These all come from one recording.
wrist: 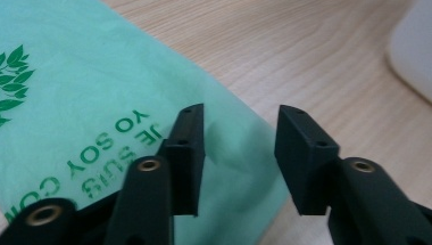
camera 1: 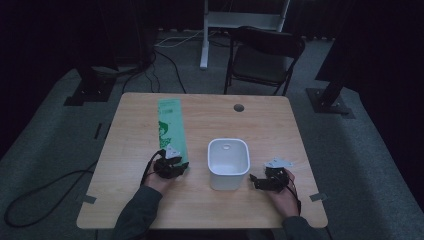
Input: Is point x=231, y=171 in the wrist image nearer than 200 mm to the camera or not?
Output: yes
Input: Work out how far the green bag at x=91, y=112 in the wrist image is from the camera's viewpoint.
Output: about 122 mm
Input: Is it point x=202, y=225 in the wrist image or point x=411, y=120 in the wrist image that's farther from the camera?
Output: point x=411, y=120 in the wrist image
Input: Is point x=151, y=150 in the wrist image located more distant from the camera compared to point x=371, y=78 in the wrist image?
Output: no
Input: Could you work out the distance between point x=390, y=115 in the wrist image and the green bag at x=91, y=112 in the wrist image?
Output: about 154 mm
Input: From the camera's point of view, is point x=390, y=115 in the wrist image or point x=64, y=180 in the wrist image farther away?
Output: point x=390, y=115 in the wrist image
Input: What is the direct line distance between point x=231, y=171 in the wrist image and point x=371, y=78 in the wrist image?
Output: about 104 mm
